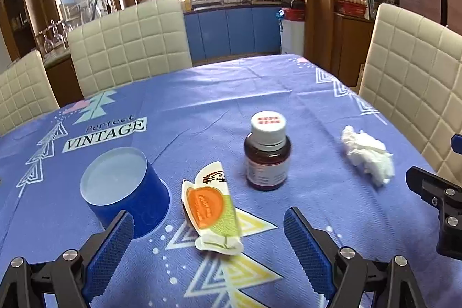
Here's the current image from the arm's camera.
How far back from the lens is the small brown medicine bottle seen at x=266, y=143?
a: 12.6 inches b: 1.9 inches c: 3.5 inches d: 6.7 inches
d
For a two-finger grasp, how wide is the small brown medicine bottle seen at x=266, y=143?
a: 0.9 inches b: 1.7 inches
b
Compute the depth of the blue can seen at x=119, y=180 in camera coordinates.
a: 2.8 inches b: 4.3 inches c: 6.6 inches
c
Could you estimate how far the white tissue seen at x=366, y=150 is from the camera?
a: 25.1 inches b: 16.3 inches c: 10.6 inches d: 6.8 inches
d
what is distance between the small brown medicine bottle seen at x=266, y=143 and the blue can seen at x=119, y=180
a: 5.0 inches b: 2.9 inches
a
